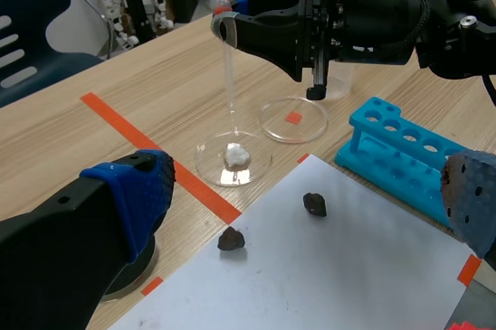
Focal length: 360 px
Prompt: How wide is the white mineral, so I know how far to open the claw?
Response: Around 3 cm

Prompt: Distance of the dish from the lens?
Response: Around 43 cm

